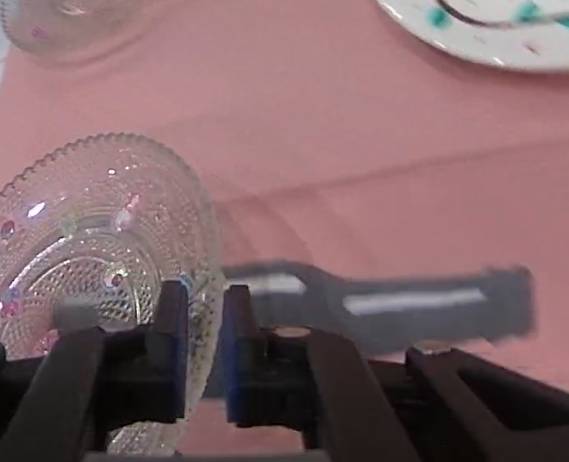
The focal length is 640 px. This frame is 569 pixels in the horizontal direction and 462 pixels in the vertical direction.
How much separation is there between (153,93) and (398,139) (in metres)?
0.108

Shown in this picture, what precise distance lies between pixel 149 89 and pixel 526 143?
0.490 ft

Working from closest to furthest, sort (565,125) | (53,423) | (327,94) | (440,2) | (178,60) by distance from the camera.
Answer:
(53,423), (565,125), (440,2), (327,94), (178,60)

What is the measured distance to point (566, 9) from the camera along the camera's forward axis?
16.8 cm

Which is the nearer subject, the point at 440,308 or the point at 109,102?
the point at 440,308

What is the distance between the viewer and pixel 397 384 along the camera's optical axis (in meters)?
0.089

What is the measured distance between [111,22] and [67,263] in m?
0.144

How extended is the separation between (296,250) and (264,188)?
0.025 m

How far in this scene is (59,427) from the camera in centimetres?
6.8

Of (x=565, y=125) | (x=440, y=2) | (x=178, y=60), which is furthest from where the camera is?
(x=178, y=60)

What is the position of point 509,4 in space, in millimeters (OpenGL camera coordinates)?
(69, 66, -177)

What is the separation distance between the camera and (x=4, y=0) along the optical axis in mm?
329

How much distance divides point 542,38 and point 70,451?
159 mm

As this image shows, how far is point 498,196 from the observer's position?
16.9cm

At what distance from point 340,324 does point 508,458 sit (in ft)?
0.377

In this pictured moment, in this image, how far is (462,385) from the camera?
0.271 feet

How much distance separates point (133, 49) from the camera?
0.263m

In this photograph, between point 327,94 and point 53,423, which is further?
point 327,94

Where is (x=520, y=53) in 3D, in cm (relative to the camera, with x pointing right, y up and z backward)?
(6.7, 4.7, -16.7)

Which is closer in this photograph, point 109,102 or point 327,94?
point 327,94

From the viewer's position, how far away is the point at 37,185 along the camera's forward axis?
7.57 inches

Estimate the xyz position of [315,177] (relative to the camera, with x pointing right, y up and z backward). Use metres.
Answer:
(0.010, 0.017, -0.199)

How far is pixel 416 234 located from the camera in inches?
6.99
